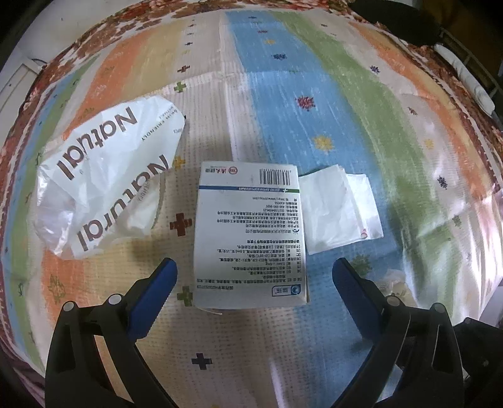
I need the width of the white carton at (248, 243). 2.7 inches
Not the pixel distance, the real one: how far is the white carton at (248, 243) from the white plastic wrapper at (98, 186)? 4.3 inches
